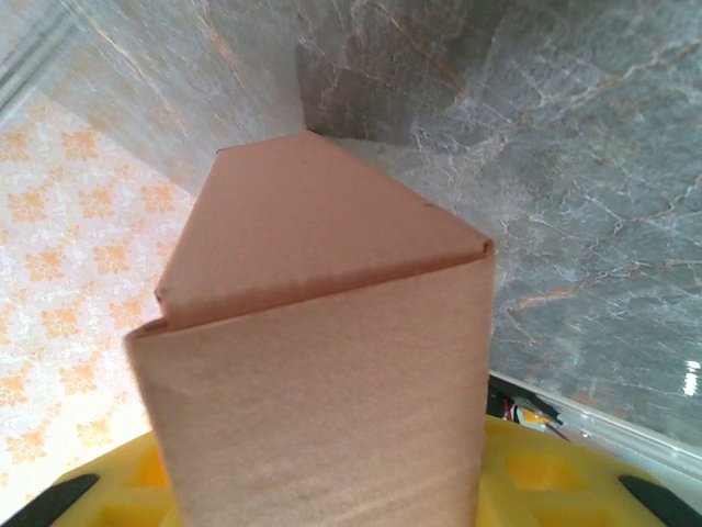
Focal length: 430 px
Camera-to-pixel 405,86 range in centimeters? That's 11.8 centimetres.
How distant is pixel 336,325 from pixel 634,107 in centimeters? Roughly 7.4 centimetres in a straight line.
Could you work out the distance between pixel 69,244 and pixel 415,312 in centimeters? Looks like 77.6 centimetres.
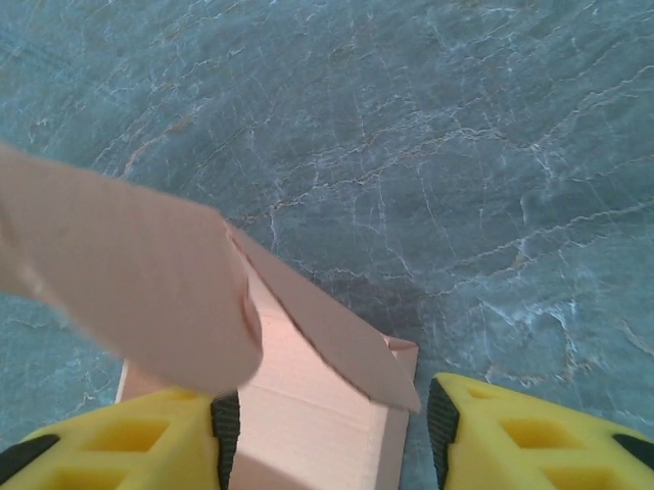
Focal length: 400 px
Camera-to-pixel 380,228 range in centimeters? That's 20.8 centimetres.
How distant is pixel 72,75 from pixel 269,422 in centimeters? Roughly 39.1 centimetres in a straight line.
Could you work out the distance between pixel 435,295 and pixel 139,51 in centimeters? Looks like 32.9 centimetres.
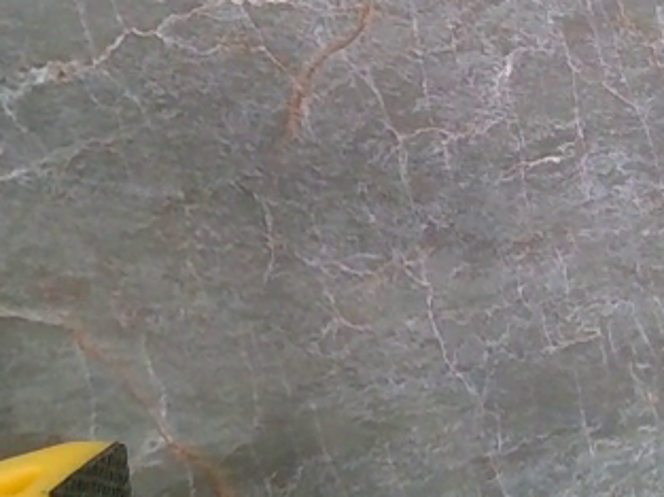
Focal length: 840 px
Camera-to-pixel 416,83 range in centimeters? That's 14.6 centimetres.
How distant is pixel 631,264 from pixel 539,221 in centimeters? Roughly 2.4 centimetres in a straight line.
Could you work out the distance between pixel 505,209 and pixel 662,162 in centimeters? Looks like 4.5 centimetres.
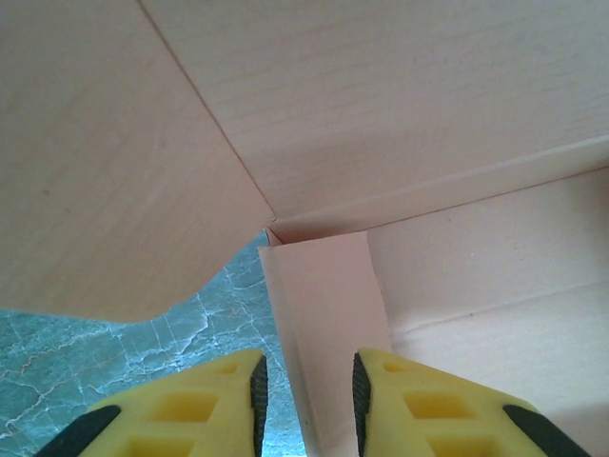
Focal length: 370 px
Camera-to-pixel 517,239 range in centimeters? That's 13.8 centimetres.
How distant is pixel 517,239 from pixel 563,313 in centimeters? Roughly 3.2 centimetres in a straight line.
Could you work out the distance between pixel 559,316 and pixel 533,306 in centimeters? Looks like 1.0 centimetres.
